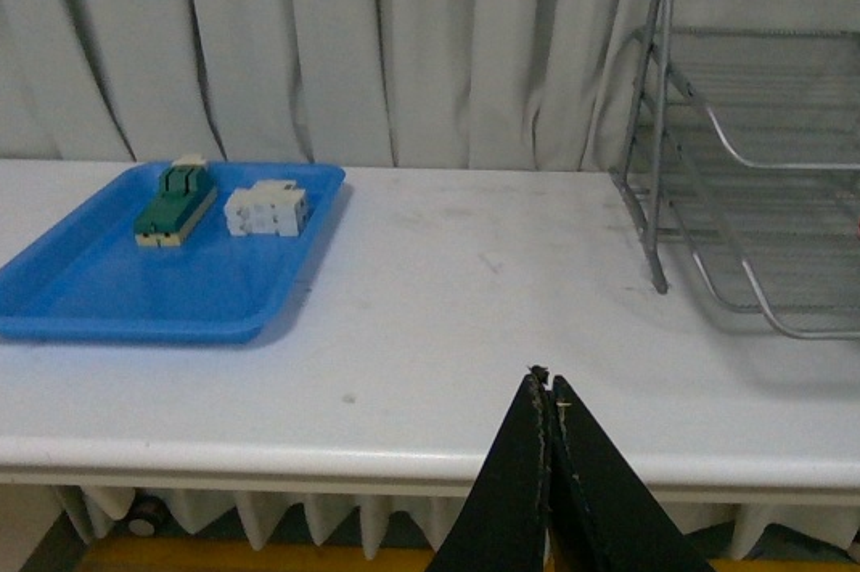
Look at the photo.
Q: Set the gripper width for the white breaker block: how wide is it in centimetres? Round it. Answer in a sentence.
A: From the image, the width of the white breaker block is estimated at 8 cm.
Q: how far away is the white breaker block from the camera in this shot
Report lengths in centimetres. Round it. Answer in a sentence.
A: The distance between the camera and the white breaker block comes out to 66 cm.
